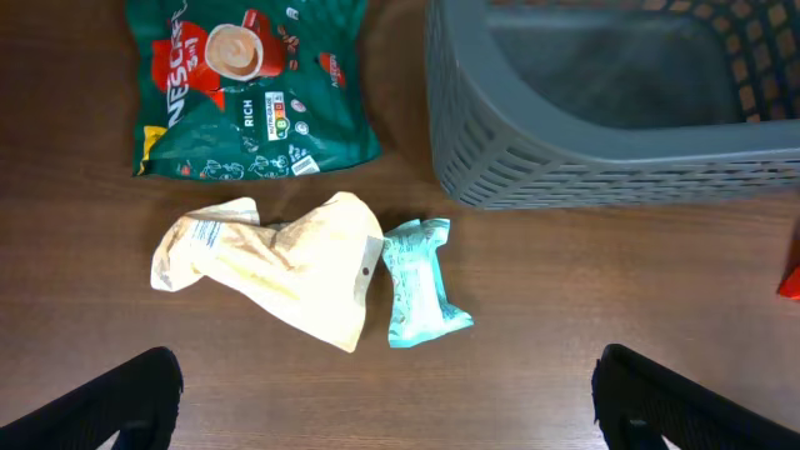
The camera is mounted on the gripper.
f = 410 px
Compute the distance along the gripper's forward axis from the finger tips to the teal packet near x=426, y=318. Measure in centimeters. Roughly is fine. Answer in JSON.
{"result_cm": 23}
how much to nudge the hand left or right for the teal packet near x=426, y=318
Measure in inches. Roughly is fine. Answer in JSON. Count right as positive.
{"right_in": 1}
